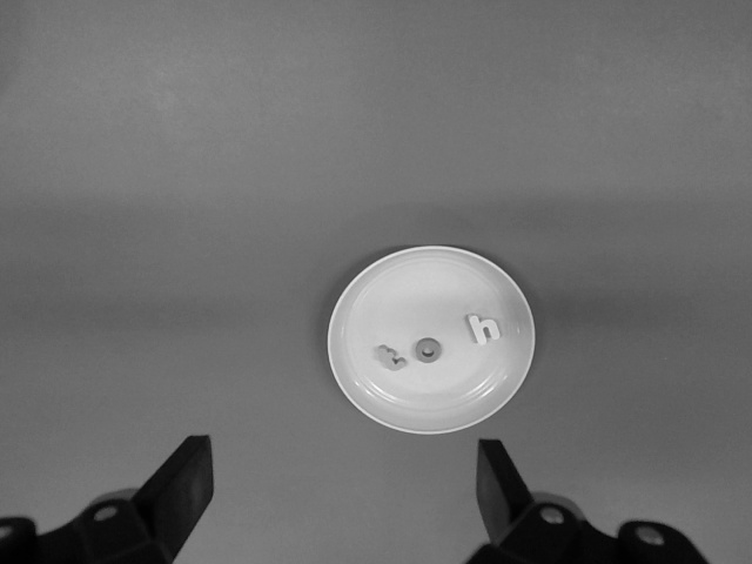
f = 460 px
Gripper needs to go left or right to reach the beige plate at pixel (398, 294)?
right
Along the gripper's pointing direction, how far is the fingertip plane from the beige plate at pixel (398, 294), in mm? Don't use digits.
two hundred eighty-four millimetres
